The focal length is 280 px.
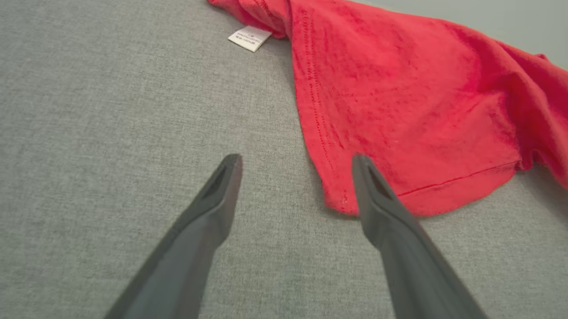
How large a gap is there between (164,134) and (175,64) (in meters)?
0.062

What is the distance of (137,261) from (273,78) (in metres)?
0.149

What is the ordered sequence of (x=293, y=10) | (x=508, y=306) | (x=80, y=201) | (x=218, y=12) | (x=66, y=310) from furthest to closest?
(x=218, y=12)
(x=293, y=10)
(x=508, y=306)
(x=80, y=201)
(x=66, y=310)

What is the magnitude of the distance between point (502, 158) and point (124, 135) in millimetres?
262

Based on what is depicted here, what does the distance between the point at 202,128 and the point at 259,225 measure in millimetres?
69

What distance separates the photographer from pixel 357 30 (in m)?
0.209

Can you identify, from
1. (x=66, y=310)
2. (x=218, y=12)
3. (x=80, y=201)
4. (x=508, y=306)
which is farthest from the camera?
(x=218, y=12)

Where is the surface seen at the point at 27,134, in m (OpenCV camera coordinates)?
(-0.135, -0.013, 0.140)

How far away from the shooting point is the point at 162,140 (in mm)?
158

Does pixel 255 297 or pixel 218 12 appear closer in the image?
pixel 255 297

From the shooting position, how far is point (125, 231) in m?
0.130

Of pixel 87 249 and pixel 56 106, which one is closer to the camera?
pixel 87 249

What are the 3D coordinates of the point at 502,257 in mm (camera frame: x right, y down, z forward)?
(144, 65, 174)

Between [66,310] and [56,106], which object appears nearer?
[66,310]

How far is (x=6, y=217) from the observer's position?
0.119m

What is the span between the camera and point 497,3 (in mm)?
680

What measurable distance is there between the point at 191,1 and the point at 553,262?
355mm

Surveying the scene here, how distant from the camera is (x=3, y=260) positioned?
111 millimetres

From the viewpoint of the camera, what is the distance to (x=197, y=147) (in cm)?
16.1

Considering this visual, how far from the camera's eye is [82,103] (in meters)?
0.157

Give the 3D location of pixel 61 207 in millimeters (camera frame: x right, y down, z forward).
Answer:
(-105, 23, 128)

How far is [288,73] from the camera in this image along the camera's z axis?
217 millimetres

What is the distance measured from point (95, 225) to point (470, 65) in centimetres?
28.0
